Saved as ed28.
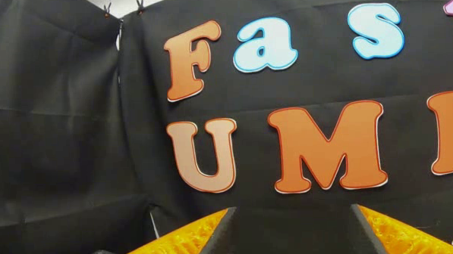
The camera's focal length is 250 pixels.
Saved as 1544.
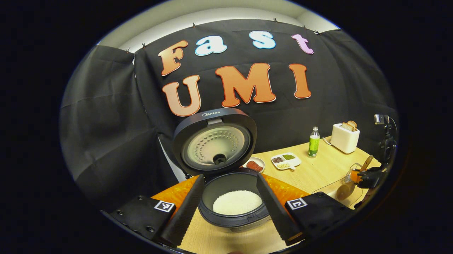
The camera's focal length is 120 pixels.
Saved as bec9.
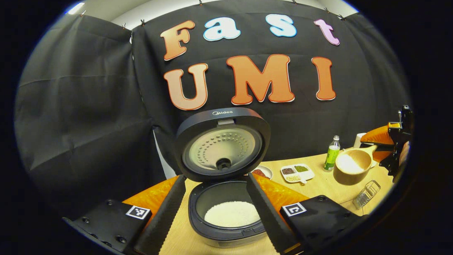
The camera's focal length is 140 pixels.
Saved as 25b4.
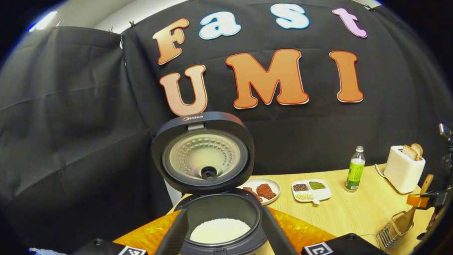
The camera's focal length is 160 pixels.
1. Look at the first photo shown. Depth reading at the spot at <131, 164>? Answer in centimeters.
108.2 centimetres
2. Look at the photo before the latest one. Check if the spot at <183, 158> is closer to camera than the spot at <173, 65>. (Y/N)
Y
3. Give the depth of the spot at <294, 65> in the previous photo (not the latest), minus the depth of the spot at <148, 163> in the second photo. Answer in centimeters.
-12.1 centimetres
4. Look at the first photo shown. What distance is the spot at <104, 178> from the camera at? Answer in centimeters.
90.6 centimetres
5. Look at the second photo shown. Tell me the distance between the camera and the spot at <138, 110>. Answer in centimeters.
72.0 centimetres
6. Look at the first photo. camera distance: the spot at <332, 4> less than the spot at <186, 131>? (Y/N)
Y
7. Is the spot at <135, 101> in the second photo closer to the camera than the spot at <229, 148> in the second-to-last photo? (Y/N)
N
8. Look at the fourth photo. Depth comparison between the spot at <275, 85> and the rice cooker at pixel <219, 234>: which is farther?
the spot at <275, 85>
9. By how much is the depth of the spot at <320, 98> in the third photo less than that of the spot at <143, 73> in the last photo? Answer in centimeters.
34.6 centimetres
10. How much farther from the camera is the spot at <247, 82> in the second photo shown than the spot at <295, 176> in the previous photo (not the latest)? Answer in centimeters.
9.2 centimetres
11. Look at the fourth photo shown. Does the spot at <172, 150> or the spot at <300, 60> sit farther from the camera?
the spot at <300, 60>
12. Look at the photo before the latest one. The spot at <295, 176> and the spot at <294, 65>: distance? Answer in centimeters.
65.7 centimetres
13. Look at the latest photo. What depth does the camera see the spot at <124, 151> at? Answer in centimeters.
79.6 centimetres
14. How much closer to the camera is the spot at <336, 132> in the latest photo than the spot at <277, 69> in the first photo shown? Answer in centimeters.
16.6 centimetres
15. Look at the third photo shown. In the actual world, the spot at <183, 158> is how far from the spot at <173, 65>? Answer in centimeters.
74.8 centimetres
